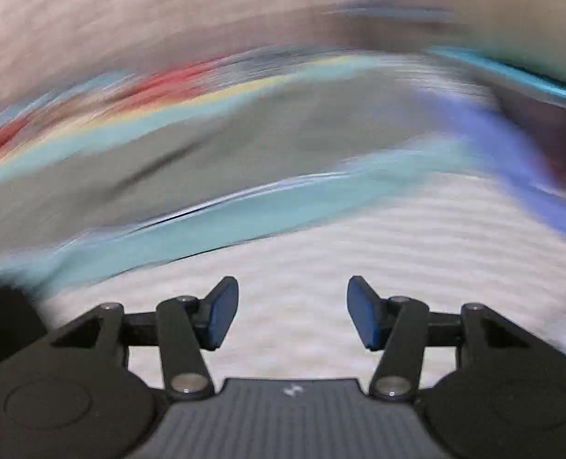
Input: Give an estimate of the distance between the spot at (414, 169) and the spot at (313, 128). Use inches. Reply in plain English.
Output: A string stretched from the spot at (414, 169) to the spot at (313, 128) would measure 5.6 inches.
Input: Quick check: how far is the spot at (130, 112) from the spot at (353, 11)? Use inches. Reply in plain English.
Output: Straight-line distance, the spot at (130, 112) to the spot at (353, 11): 33.6 inches.
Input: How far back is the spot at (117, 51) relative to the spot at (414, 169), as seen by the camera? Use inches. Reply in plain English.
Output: The difference in camera distance, the spot at (117, 51) minus the spot at (414, 169), is 18.7 inches.
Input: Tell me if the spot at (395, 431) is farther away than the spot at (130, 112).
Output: no
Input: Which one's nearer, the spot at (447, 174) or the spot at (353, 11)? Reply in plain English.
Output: Of the spot at (447, 174) and the spot at (353, 11), the camera is closer to the spot at (447, 174).
